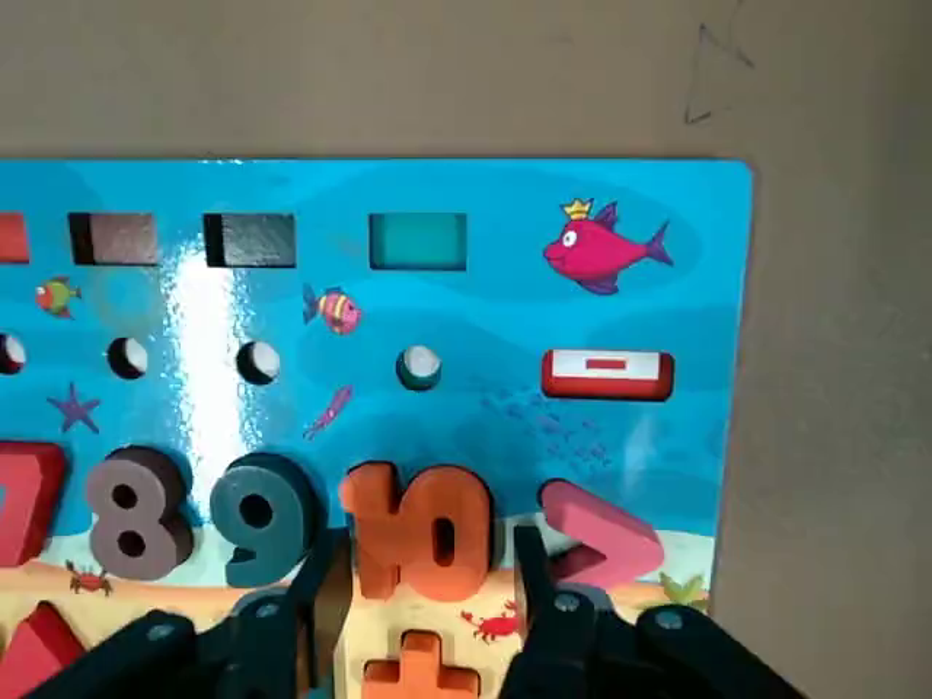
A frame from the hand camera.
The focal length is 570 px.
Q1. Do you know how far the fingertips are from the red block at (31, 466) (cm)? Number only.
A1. 11.9

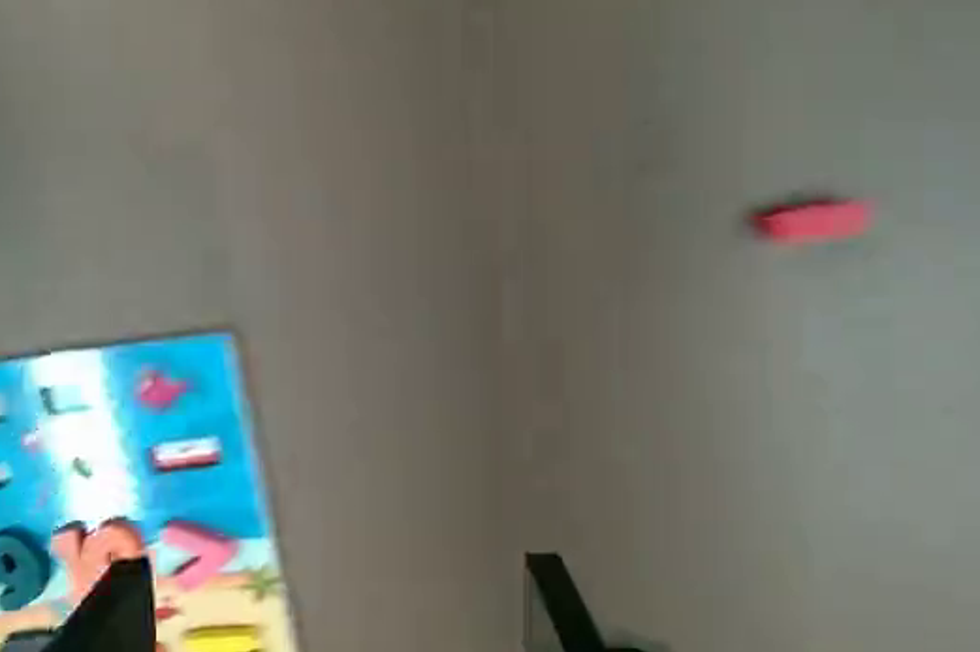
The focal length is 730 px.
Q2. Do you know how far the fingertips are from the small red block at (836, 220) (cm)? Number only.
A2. 22.7

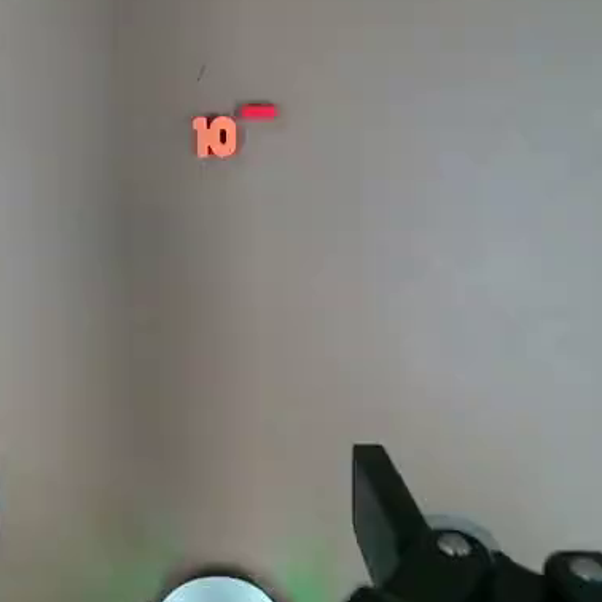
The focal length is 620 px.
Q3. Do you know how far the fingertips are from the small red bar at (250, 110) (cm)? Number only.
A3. 44.9

